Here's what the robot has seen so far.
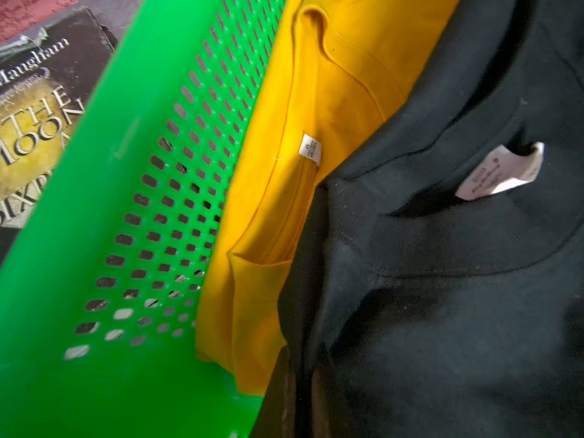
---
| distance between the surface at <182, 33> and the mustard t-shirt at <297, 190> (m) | 0.088 |
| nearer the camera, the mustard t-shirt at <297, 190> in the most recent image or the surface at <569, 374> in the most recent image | surface at <569, 374> in the most recent image |
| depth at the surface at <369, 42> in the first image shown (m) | 0.163 |
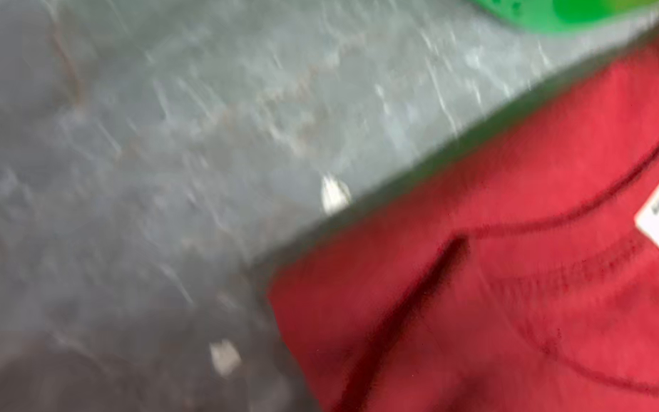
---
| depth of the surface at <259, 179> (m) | 0.139 |
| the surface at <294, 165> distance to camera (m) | 0.140 |
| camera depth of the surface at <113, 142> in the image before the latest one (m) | 0.083 |
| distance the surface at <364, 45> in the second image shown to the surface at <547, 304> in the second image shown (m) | 0.091 |
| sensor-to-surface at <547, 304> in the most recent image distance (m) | 0.132 |
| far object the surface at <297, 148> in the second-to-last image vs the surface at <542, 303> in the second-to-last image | surface at <297, 148> in the second-to-last image |
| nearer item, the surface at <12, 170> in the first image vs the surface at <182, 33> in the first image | surface at <182, 33> in the first image |
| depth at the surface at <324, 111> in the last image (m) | 0.142 |
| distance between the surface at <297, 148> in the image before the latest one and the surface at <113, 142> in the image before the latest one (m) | 0.097 |
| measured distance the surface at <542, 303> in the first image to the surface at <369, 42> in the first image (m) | 0.166 |
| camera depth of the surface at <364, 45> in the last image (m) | 0.145 |
